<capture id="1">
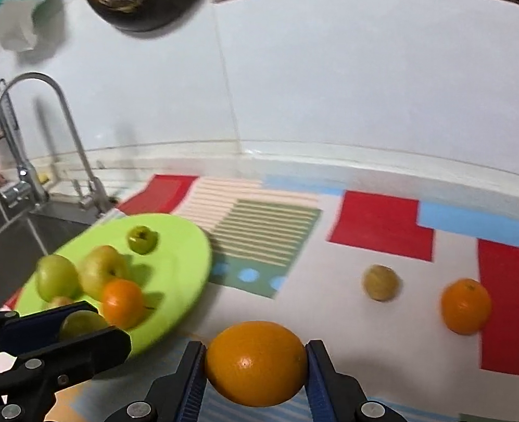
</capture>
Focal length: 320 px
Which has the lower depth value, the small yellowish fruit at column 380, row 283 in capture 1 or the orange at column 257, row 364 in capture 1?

orange

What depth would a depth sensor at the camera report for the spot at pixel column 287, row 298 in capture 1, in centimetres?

25.4

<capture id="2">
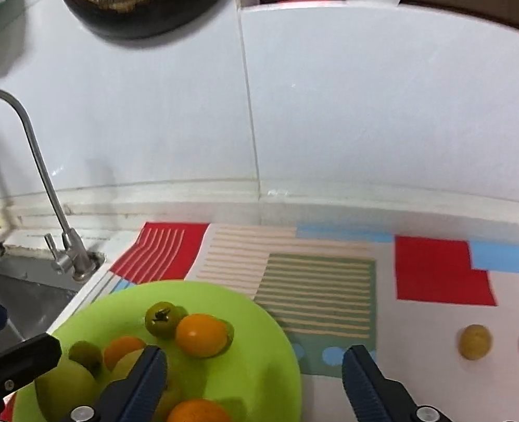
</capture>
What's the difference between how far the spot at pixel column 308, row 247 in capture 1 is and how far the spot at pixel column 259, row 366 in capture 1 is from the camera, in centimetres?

21.1

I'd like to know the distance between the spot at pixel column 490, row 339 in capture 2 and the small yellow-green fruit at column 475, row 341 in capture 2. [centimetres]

1.6

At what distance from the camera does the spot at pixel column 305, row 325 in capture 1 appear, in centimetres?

22.7

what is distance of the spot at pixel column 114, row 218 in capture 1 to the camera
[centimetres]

40.1

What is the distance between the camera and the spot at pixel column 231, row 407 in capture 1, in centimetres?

17.5

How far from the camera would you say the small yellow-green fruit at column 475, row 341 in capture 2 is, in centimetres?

18.3

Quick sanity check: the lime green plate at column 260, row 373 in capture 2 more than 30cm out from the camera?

No

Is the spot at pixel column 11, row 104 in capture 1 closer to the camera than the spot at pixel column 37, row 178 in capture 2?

No

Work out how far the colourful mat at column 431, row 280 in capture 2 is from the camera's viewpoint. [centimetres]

26.9

